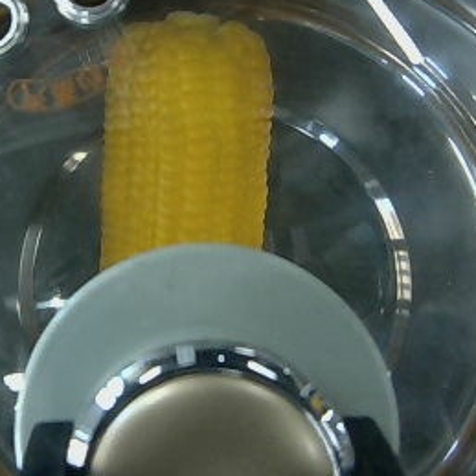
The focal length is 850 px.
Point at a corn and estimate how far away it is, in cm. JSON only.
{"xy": [190, 92], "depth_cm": 23.4}
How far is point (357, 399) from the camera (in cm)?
15.5
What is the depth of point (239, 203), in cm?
24.0
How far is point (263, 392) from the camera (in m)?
0.136
